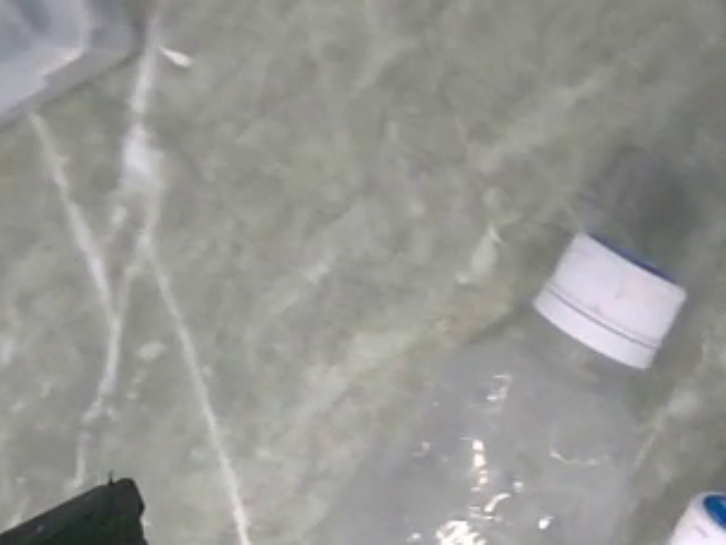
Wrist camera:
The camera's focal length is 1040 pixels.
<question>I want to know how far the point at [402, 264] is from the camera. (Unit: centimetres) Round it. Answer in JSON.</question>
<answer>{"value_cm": 29}</answer>
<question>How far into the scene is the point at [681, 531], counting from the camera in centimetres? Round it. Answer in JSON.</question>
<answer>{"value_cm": 24}</answer>
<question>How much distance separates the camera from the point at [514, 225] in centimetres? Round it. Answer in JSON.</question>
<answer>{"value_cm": 28}</answer>
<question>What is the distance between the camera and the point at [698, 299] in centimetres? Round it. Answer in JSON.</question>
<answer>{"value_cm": 26}</answer>
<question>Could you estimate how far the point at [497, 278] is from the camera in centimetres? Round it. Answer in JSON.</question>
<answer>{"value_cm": 28}</answer>
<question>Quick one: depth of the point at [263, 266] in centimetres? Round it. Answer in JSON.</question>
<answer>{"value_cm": 30}</answer>
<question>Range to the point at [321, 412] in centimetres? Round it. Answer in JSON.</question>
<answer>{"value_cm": 30}</answer>
